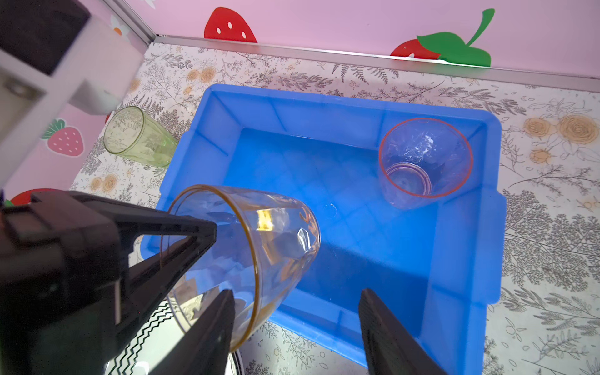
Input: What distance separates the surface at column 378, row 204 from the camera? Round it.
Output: 30 cm
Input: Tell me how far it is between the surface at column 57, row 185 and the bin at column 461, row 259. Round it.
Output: 80 cm
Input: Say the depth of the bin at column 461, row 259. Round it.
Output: 20 cm
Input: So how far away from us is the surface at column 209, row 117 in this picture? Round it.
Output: 32 cm
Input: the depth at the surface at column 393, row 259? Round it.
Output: 27 cm
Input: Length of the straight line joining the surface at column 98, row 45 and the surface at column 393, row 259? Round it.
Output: 31 cm
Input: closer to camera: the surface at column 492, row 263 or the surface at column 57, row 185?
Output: the surface at column 492, row 263
